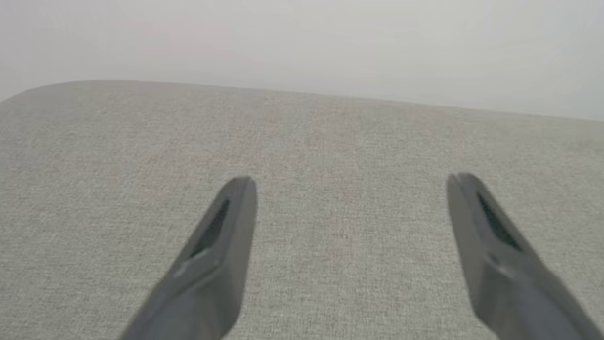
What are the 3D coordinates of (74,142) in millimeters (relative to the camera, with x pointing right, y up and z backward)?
(-191, 25, -426)

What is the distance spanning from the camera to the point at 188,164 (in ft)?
1.277

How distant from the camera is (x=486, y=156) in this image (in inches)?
15.91

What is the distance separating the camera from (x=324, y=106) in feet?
1.619

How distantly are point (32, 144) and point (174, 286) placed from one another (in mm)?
407

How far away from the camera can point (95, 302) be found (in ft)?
0.914

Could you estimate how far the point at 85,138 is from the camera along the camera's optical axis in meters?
0.431

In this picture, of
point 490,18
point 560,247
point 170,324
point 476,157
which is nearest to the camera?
point 170,324

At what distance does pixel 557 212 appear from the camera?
0.338 metres

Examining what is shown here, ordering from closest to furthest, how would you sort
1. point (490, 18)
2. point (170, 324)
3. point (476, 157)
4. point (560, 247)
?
point (170, 324) → point (560, 247) → point (476, 157) → point (490, 18)

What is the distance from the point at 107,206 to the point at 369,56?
0.446m

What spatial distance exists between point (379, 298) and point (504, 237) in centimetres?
20.2

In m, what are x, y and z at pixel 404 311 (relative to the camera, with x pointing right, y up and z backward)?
(0.057, -0.077, -0.270)

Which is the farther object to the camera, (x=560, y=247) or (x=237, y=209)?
(x=560, y=247)

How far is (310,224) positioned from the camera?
12.88 inches

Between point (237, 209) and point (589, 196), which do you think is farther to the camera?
point (589, 196)

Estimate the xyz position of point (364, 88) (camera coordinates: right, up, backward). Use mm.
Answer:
(93, 122, -702)

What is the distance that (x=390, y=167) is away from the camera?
386 mm

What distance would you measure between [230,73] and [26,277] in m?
0.459

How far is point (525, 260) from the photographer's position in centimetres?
7.6

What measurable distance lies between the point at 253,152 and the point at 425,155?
145 mm

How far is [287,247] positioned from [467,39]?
0.487 meters

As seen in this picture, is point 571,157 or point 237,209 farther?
point 571,157
